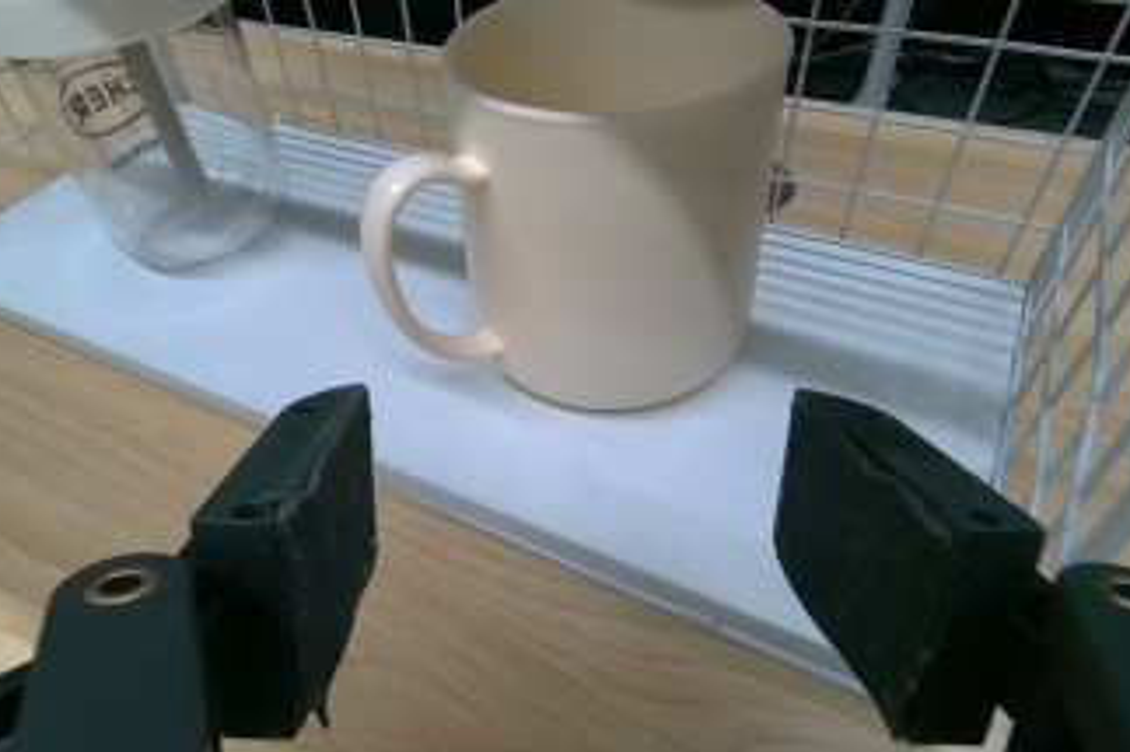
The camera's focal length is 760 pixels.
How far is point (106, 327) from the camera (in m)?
0.269
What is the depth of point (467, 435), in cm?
22.1
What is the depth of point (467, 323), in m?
0.252
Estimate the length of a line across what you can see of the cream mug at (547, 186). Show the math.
Real size ≈ 9.3 cm
Edges: (394, 163), (764, 220)
Size in the image = √((764 - 394)² + (220 - 163)²) = 374 px
